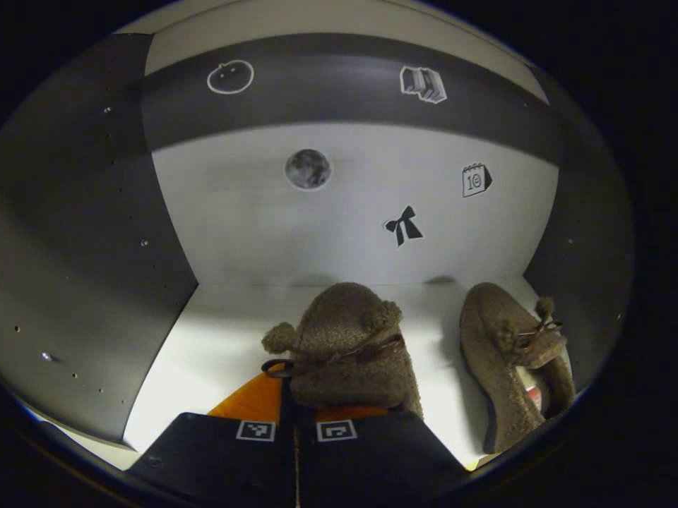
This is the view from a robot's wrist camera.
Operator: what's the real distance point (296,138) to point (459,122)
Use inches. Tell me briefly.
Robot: Somewhere around 6.0 inches.
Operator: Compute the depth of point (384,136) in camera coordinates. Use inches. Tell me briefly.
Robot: The depth is 6.5 inches.
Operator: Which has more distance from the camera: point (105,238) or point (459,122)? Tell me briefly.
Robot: Farther: point (459,122)
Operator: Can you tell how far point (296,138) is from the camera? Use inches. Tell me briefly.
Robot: 6.4 inches.
